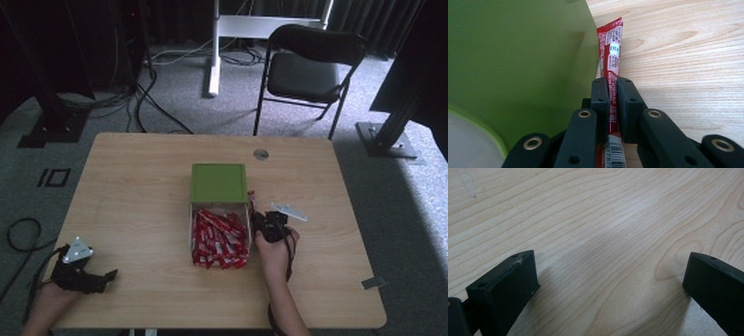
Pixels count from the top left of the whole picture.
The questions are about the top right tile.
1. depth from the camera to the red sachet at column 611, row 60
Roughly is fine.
12 centimetres
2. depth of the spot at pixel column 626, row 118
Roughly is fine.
8 centimetres
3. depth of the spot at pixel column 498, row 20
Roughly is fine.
6 centimetres
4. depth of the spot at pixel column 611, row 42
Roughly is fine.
13 centimetres
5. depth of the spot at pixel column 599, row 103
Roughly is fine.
8 centimetres
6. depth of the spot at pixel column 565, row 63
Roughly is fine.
11 centimetres
